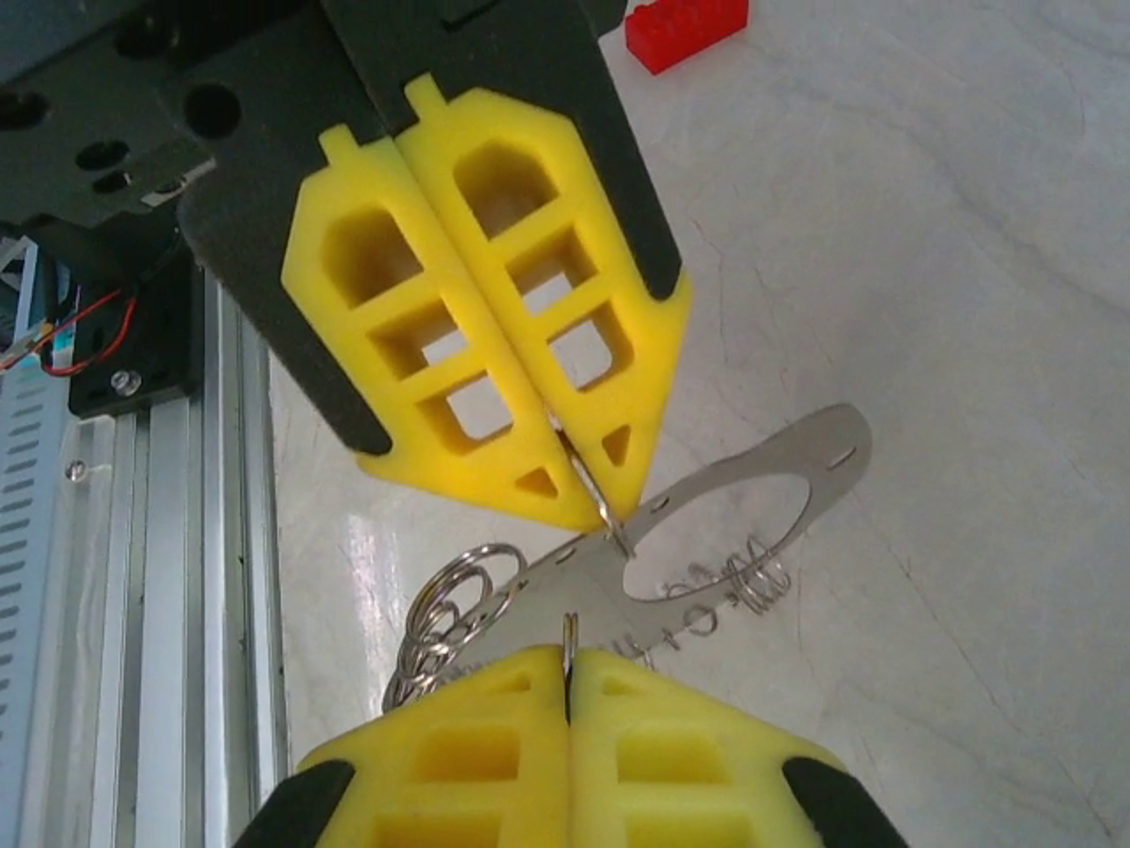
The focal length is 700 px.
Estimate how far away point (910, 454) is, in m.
0.283
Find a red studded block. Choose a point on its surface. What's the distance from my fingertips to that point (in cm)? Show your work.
Where the fingertips would meet: pixel (568, 688), depth ~ 9.3 cm
Red studded block: pixel (685, 27), depth ~ 38.1 cm
Ahead = object depth - fingertip depth = 38.1 - 9.3 = 28.8 cm
Right of the fingertips ~ 7.0 cm
Down from the fingertips ~ -25.6 cm
Straight-line distance = sqrt(ahead**2 + right**2 + down**2) = sqrt(28.8**2 + 7.0**2 + (-25.6)**2) = 39.2 cm
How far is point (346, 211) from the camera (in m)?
0.078
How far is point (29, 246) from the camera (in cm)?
41.9
